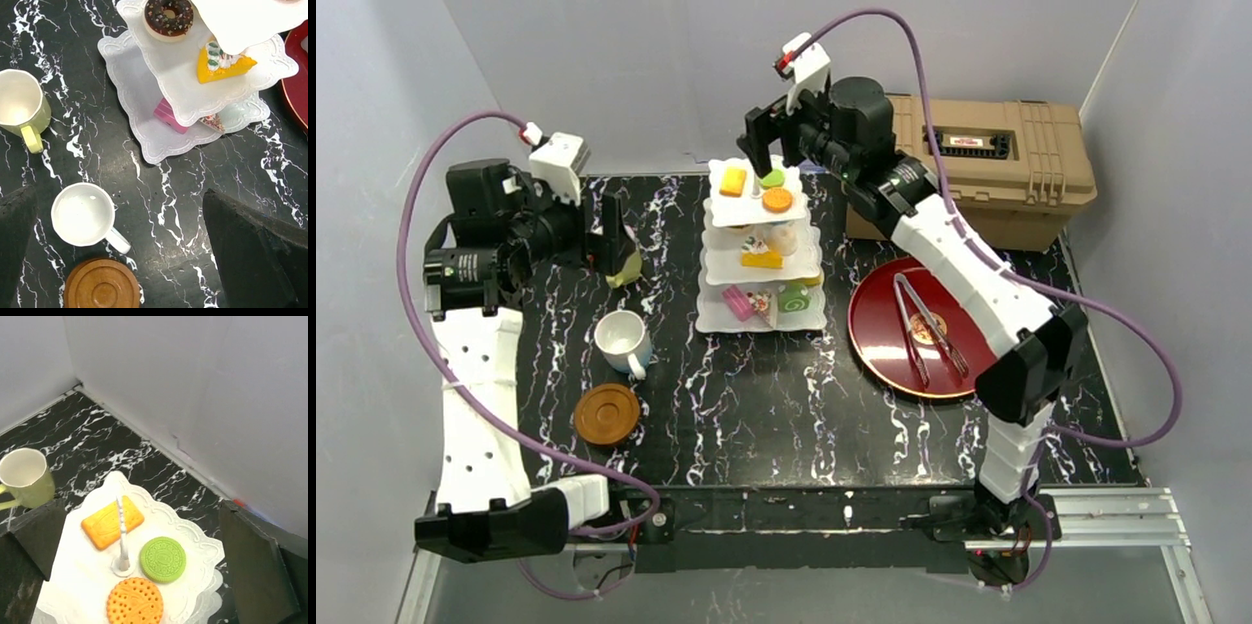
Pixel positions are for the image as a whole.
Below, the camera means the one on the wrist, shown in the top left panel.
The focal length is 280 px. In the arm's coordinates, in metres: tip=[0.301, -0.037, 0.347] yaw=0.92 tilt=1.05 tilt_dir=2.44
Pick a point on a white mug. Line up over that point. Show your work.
White mug: pixel (82, 215)
Spot straight below the gripper: (107, 199)
Offset right in the picture ≈ -0.037 m
Offset up in the picture ≈ -0.024 m
Picture right, in the arm's axes = (cos(yaw), sin(yaw)) = (cos(0.92), sin(0.92)) = (0.606, 0.796)
Picture up, in the arm's axes = (-sin(yaw), cos(yaw)) = (-0.796, 0.606)
Move = offset right · picture right + offset up · picture up = -0.037 · (0.606, 0.796) + (-0.024) · (-0.796, 0.606) = (-0.003, -0.044) m
New position = tip + move = (0.301, -0.037) + (-0.003, -0.044) = (0.298, -0.081) m
Length of the move = √((-0.003)² + (-0.044)²) = 0.044 m
Lined up already (within 0.02 m)? 0.044 ≥ 0.02, so no
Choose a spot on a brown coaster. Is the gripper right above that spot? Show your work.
Brown coaster: pixel (102, 286)
Spot straight below the gripper: (107, 199)
Offset right in the picture ≈ -0.005 m
Offset up in the picture ≈ -0.132 m
Picture right, in the arm's axes = (cos(yaw), sin(yaw)) = (cos(0.92), sin(0.92)) = (0.606, 0.796)
Picture up, in the arm's axes = (-sin(yaw), cos(yaw)) = (-0.796, 0.606)
Move = offset right · picture right + offset up · picture up = -0.005 · (0.606, 0.796) + (-0.132) · (-0.796, 0.606) = (0.102, -0.084) m
New position = tip + move = (0.301, -0.037) + (0.102, -0.084) = (0.403, -0.121) m
Length of the move = √(0.102² + (-0.084)²) = 0.132 m
Lined up (within 0.02 m)? 0.132 ≥ 0.02, so no
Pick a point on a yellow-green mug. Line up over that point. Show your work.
Yellow-green mug: pixel (13, 99)
Spot straight below the gripper: (107, 199)
Offset right in the picture ≈ -0.141 m
Offset up in the picture ≈ 0.146 m
Picture right, in the arm's axes = (cos(yaw), sin(yaw)) = (cos(0.92), sin(0.92)) = (0.606, 0.796)
Picture up, in the arm's axes = (-sin(yaw), cos(yaw)) = (-0.796, 0.606)
Move = offset right · picture right + offset up · picture up = -0.141 · (0.606, 0.796) + 0.146 · (-0.796, 0.606) = (-0.202, -0.024) m
New position = tip + move = (0.301, -0.037) + (-0.202, -0.024) = (0.099, -0.061) m
Length of the move = √((-0.202)² + (-0.024)²) = 0.203 m
Lined up already (within 0.02 m)? 0.203 ≥ 0.02, so no
